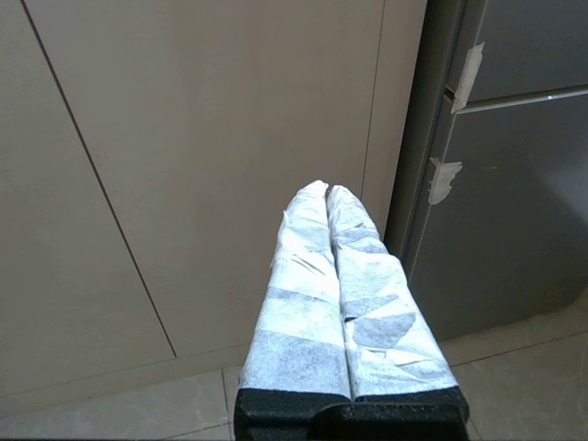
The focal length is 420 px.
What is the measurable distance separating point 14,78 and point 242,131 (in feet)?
0.996

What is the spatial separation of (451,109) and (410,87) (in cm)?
8.0

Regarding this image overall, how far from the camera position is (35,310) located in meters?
0.822

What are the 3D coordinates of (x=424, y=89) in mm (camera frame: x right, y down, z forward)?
(215, -217, 700)

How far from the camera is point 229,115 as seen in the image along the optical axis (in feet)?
2.074

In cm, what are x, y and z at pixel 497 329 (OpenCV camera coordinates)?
(61.3, 33.0, 128.0)

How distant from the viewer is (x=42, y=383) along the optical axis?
1021 millimetres

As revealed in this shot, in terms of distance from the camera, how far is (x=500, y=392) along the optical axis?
1151mm

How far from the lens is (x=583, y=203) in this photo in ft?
2.976

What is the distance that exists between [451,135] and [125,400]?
3.473 feet

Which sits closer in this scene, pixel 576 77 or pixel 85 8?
pixel 85 8

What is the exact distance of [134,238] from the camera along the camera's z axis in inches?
29.74

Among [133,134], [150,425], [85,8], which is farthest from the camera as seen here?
[150,425]

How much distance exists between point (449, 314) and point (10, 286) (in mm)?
1004

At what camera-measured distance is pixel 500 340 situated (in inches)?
49.29

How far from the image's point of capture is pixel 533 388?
1155mm

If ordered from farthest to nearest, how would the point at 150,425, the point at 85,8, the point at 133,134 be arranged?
1. the point at 150,425
2. the point at 133,134
3. the point at 85,8

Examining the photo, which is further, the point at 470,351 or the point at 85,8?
the point at 470,351

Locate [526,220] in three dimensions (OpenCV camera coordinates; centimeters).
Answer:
(48.7, -0.1, 89.3)

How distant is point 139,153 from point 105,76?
12.6 cm

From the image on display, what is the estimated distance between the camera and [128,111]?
584mm

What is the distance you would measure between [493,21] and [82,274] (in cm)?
78.3
